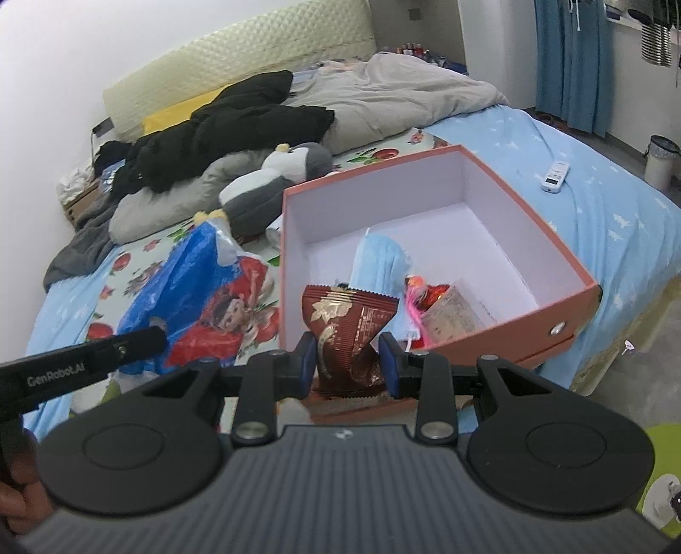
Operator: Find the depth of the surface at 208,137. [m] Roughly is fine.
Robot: around 0.76 meters
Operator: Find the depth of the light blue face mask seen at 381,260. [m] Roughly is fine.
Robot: around 0.42 meters
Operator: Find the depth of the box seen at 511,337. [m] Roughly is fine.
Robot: around 0.25 meters
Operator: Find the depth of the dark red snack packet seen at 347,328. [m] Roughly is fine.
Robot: around 0.14 meters
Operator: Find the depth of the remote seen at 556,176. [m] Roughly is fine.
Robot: around 0.54 meters
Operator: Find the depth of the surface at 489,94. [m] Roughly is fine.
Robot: around 0.89 meters
